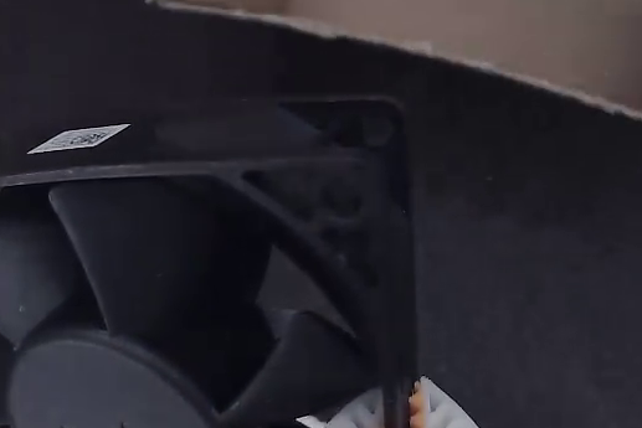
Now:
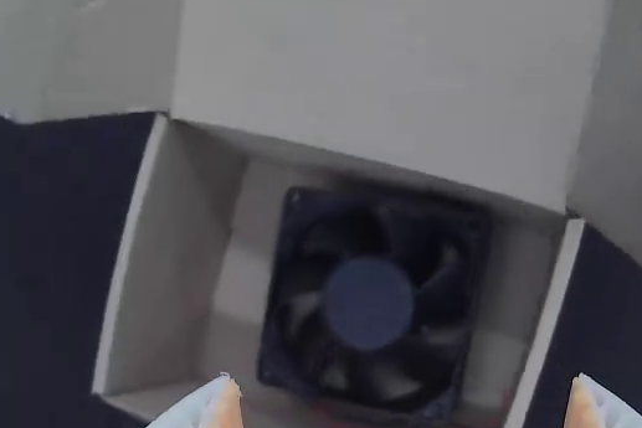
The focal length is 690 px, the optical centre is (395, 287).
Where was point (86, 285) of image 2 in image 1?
out of view
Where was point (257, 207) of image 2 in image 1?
out of view
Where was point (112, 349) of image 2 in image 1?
out of view
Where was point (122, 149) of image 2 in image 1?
out of view
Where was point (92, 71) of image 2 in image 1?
out of view
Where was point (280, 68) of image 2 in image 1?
out of view
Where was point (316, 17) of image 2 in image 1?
out of view
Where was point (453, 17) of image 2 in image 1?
out of view
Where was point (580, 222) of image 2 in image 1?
out of view
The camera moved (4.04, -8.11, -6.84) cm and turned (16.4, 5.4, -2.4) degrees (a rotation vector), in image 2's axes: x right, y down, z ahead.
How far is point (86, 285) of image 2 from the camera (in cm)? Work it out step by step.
Match in image 1: out of view, so can't triangulate
Depth by eye ≈ 37.8 cm
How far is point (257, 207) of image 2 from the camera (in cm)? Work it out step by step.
Match in image 1: out of view, so can't triangulate
Depth by eye ≈ 34.9 cm
